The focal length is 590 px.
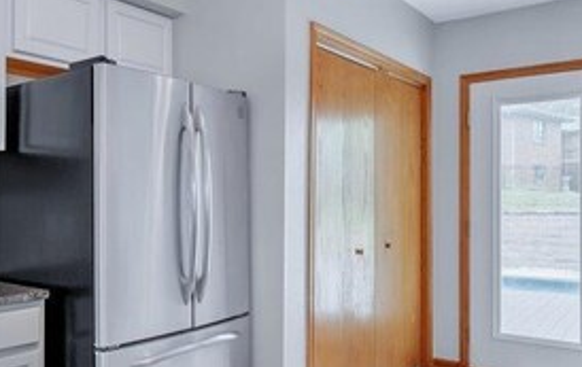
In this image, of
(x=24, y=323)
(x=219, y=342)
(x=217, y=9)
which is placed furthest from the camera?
(x=217, y=9)

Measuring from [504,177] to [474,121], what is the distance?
1.50 ft

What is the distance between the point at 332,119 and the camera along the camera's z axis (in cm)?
329

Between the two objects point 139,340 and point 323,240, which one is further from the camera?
point 323,240

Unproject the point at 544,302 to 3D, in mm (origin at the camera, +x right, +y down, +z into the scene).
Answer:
(1718, 822, 4043)

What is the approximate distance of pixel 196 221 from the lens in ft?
8.12

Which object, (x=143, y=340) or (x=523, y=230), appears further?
(x=523, y=230)

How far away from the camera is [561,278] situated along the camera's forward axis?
400cm

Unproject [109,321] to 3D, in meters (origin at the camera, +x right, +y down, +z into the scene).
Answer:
(-0.68, 0.52, 2.13)

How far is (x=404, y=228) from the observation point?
163 inches

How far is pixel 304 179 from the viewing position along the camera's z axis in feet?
9.80

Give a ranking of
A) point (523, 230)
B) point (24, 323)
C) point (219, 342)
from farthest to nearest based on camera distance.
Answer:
point (523, 230), point (219, 342), point (24, 323)

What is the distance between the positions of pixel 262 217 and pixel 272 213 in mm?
69

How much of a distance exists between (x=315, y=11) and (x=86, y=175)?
156 centimetres

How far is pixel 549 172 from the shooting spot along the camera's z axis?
4082 millimetres

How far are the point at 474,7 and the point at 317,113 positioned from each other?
182cm

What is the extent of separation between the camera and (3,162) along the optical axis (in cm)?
253

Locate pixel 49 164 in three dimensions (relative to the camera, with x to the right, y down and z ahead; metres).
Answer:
(-0.97, -0.07, 2.31)

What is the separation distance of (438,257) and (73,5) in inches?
121

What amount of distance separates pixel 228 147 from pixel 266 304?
2.54ft

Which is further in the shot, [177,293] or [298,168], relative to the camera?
[298,168]

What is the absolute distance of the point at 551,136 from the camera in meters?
4.10

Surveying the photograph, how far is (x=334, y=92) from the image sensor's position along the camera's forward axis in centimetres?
333
